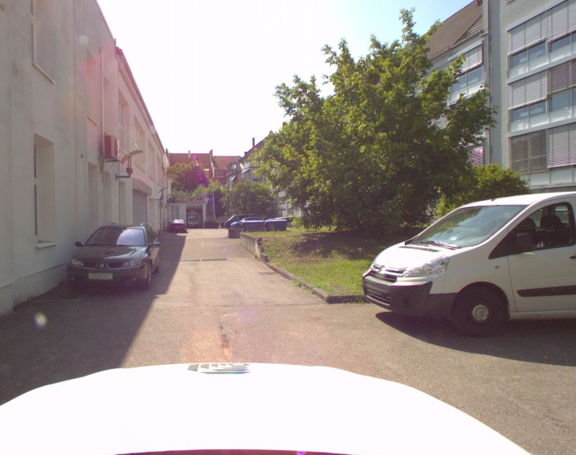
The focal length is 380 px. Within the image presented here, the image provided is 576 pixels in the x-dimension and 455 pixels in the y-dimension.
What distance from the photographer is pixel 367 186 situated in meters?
16.6

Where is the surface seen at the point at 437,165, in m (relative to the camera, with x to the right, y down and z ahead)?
(4.85, -2.12, 14.22)

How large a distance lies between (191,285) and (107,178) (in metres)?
7.45

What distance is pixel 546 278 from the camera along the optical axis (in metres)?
5.78

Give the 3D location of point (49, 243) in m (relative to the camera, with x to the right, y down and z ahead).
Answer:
(-5.38, 0.35, 7.68)

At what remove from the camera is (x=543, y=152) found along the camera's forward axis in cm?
2324

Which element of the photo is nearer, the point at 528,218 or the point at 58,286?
the point at 528,218

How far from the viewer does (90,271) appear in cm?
706

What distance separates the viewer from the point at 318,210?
16242 mm

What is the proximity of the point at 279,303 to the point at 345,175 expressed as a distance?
10.0m

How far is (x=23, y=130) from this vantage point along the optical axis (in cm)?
624

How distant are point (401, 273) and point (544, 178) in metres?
21.5

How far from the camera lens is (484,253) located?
5601 millimetres

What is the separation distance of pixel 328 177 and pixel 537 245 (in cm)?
968

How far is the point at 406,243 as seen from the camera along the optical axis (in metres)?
6.82

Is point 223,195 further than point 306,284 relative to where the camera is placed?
Yes

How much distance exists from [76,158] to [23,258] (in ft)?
12.5

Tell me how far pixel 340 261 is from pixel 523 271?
611cm

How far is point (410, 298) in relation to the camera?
18.2 feet

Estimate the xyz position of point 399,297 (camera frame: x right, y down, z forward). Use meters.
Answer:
(1.44, 0.94, 5.67)

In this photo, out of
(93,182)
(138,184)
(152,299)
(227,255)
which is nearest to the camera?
(152,299)

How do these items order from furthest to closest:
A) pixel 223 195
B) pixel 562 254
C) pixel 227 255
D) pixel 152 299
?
pixel 223 195 → pixel 227 255 → pixel 152 299 → pixel 562 254

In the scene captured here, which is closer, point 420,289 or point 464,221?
point 420,289
